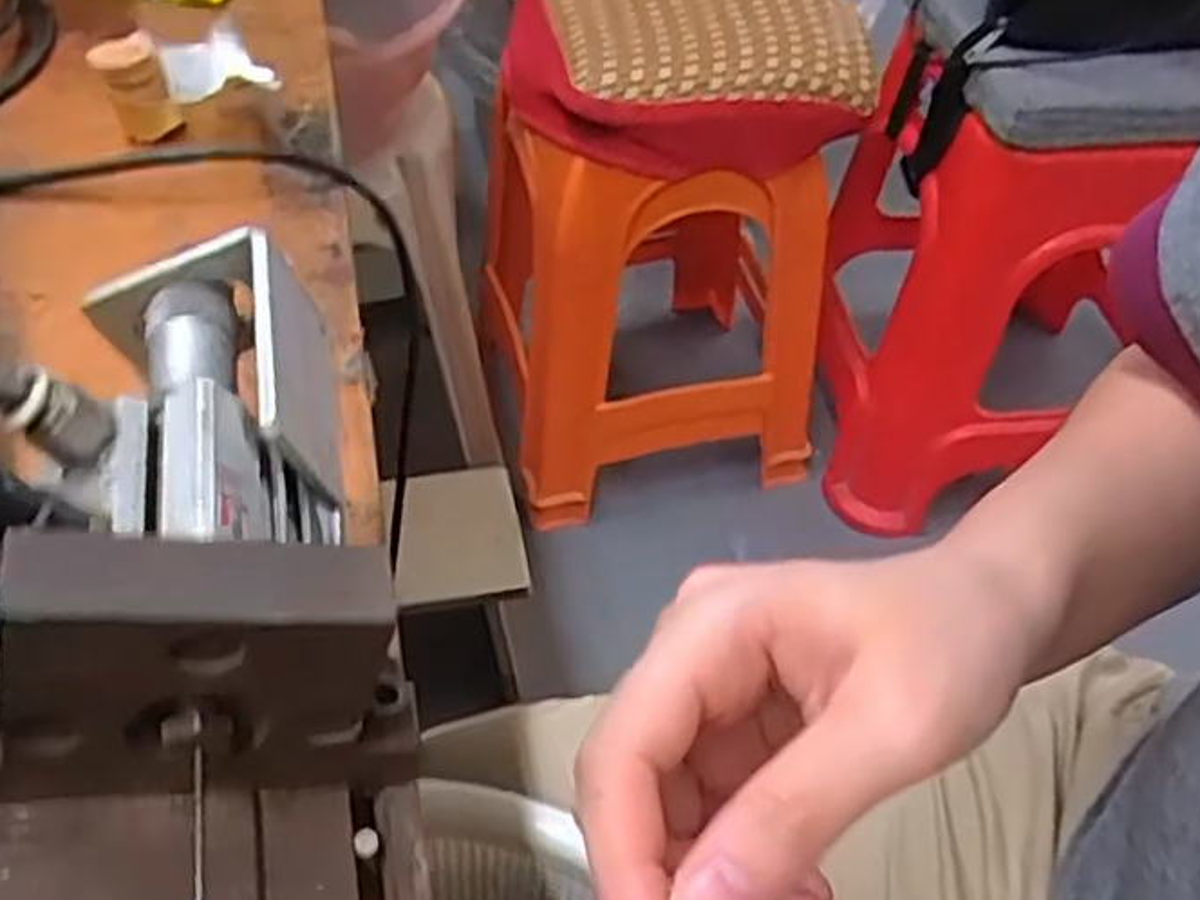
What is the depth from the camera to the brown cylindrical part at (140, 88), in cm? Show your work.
Opposite edges: (113, 38), (164, 140)
Real size across the line of sight ≈ 4.6 cm
Apparent size = sqrt((164 - 113)^2 + (140 - 38)^2) = 114 px
Focal length ≈ 1120 px
Distance from the camera = focal length * real size / apparent size = 1120 * 4.6 / 114 = 45.2 cm
